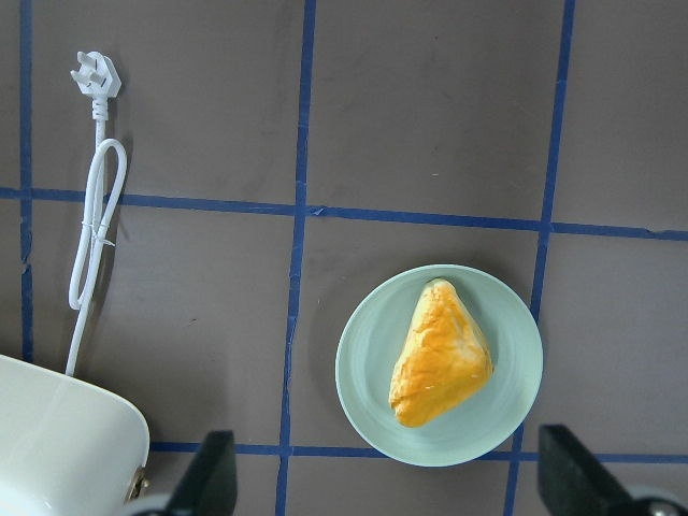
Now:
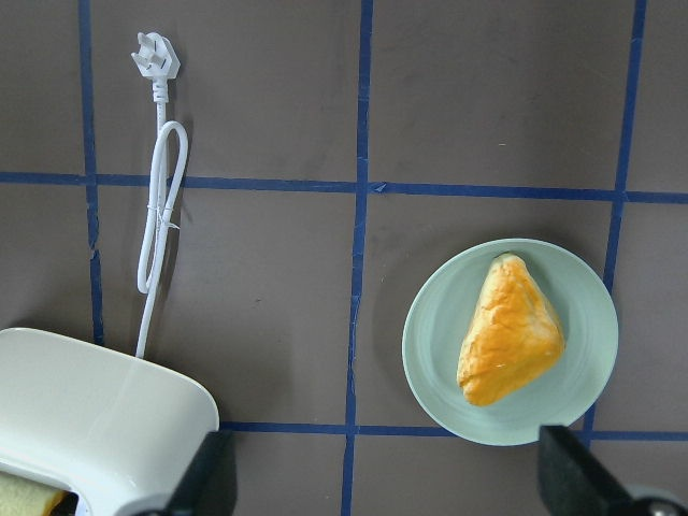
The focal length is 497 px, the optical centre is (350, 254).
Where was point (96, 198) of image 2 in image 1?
[30, 212]
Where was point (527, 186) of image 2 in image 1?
[459, 214]
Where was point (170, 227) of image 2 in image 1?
[105, 244]
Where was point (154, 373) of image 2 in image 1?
[83, 391]
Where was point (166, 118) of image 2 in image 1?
[104, 136]
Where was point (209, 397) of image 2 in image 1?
[139, 416]
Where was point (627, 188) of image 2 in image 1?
[552, 219]
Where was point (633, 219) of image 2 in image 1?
[558, 249]
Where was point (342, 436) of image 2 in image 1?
[276, 457]
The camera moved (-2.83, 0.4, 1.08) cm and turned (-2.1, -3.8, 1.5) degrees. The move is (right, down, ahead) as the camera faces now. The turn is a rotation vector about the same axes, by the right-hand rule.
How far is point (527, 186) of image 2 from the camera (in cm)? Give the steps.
In image 1: (459, 214)
Lens distortion: small
Corrected for the turn = (459, 214) rotated by (2.1, 3.8, -1.5) degrees = (493, 191)
Disparity in x = 493 - 527 = -34 px
Pixels from centre = 493 - 350 = 143 px
Depth = (focal length * move right - pixels from centre * move ahead) / disparity = (497 * (-2.83) - 143 * 1.08) / (-34) = (-1406.51 - 154.44) / (-34) = -1560.95 / (-34) = 45.9 cm
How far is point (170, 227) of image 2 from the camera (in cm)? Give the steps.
In image 1: (105, 244)
Lens distortion: small
Corrected for the turn = (105, 244) rotated by (2.1, 3.8, -1.5) degrees = (144, 232)
Disparity in x = 144 - 170 = -26 px
Pixels from centre = 144 - 350 = -206 px
Depth = (focal length * move right - pixels from centre * move ahead) / disparity = (497 * (-2.83) - (-206) * 1.08) / (-26) = (-1406.51 - (-222.48)) / (-26) = -1184.03 / (-26) = 45.5 cm
